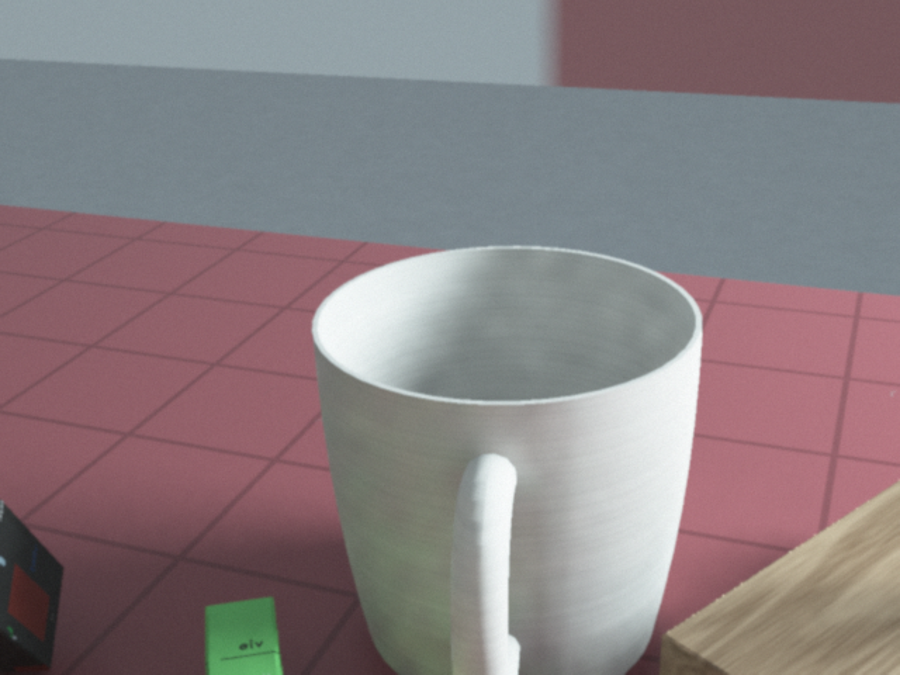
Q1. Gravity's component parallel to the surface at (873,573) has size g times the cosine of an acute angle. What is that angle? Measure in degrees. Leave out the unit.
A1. 90

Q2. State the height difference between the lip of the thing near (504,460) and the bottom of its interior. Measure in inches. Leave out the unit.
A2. 3

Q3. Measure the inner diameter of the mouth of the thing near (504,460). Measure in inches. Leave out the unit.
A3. 3

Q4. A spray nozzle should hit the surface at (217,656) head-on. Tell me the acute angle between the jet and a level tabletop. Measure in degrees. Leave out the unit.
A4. 90

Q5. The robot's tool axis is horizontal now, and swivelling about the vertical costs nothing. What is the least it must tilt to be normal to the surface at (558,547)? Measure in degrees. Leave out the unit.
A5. 4

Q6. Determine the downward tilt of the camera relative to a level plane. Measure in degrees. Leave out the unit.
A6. 25

